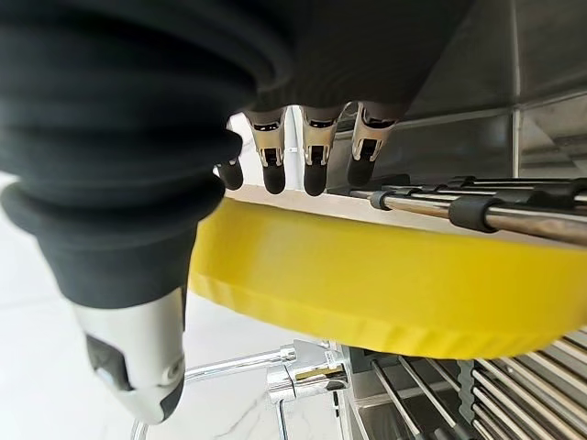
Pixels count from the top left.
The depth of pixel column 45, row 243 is 0.06 metres.
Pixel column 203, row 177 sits 0.07 metres from the camera.
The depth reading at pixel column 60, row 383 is 0.53 metres.
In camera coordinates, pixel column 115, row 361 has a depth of 0.08 metres.
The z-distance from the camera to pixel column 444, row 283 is 0.10 metres.
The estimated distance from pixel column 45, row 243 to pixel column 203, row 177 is 0.04 metres.
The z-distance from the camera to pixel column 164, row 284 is 0.07 metres.
